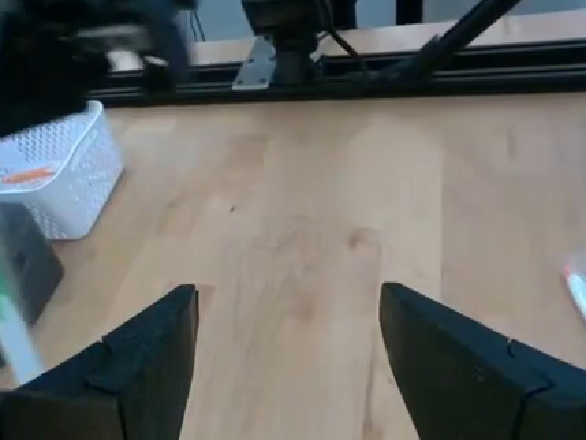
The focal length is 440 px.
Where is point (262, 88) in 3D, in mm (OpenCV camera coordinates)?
(-40, -169, 568)

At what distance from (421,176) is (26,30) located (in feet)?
1.181

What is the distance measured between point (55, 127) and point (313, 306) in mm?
392

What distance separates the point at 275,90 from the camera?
0.566 meters

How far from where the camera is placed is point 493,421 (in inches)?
2.69

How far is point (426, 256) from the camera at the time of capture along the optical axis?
38.4cm

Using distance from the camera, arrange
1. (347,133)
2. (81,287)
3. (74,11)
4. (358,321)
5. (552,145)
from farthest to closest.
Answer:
1. (347,133)
2. (552,145)
3. (81,287)
4. (358,321)
5. (74,11)

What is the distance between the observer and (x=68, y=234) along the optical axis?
44.6 centimetres

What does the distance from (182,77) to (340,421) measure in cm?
24.2

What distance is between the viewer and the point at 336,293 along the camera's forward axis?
372 mm

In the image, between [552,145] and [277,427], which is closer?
[277,427]

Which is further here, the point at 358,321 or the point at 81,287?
the point at 81,287

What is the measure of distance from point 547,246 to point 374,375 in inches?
6.96

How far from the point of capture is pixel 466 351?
74 mm

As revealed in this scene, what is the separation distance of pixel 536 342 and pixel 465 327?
0.927 ft

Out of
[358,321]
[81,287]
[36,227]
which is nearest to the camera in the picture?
[358,321]

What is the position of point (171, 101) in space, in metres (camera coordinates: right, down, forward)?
(-0.173, -0.167, 0.611)

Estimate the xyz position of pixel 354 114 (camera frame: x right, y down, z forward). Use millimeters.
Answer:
(70, -124, 531)

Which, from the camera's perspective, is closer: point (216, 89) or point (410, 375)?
point (410, 375)

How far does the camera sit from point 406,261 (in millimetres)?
382

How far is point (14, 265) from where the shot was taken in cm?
35.9

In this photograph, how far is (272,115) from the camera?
0.556m

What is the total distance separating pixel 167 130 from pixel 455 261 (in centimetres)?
39.0
